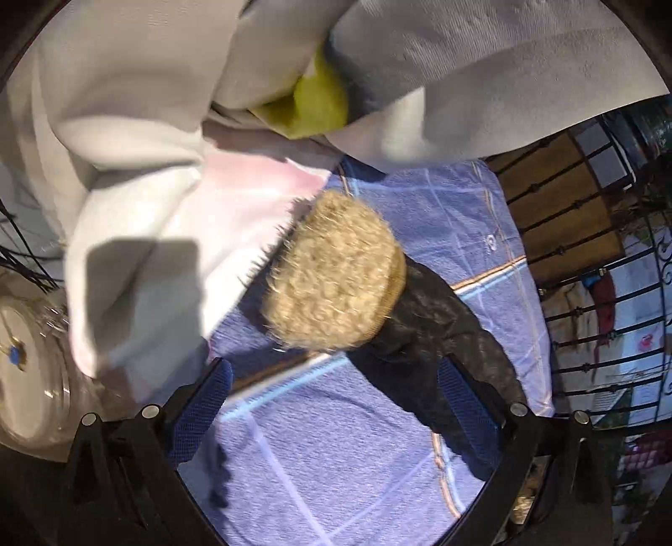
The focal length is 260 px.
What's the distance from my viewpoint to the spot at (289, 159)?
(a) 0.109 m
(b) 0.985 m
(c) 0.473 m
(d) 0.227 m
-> d
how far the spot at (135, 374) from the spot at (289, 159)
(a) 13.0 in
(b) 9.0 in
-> b
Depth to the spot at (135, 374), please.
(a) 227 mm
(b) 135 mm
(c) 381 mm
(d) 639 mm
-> b
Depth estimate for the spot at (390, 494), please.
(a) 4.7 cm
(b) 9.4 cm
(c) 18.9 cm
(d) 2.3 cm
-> c
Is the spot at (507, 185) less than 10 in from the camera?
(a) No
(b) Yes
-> a
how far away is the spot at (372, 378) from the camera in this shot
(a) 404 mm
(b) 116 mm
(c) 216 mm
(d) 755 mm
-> c
